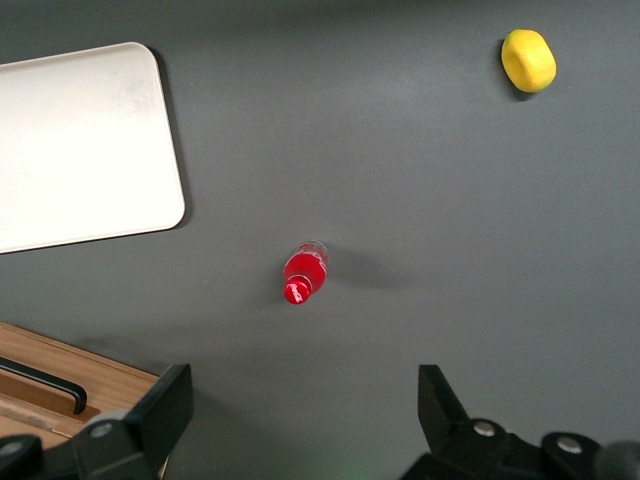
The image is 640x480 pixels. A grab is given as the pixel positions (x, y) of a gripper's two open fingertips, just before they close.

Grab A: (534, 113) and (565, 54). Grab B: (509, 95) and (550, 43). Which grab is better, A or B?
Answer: B

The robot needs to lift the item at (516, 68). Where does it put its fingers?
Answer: [[511, 93], [539, 31]]

